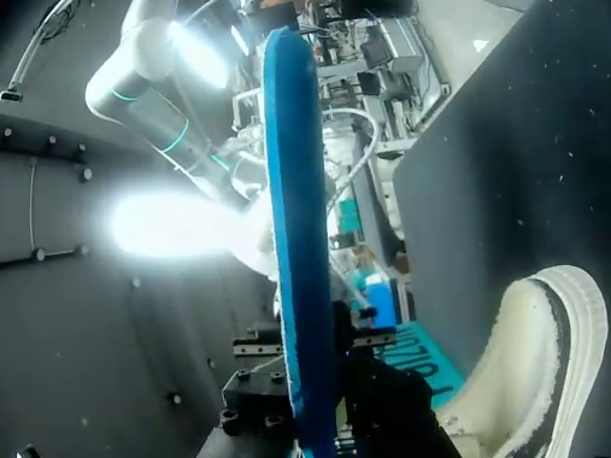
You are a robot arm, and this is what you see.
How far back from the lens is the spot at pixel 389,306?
I'd estimate 52.2 in.
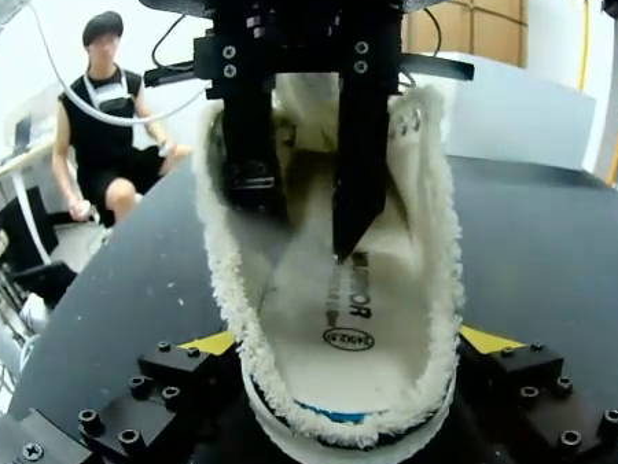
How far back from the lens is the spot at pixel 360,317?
I'd estimate 4.0 in.
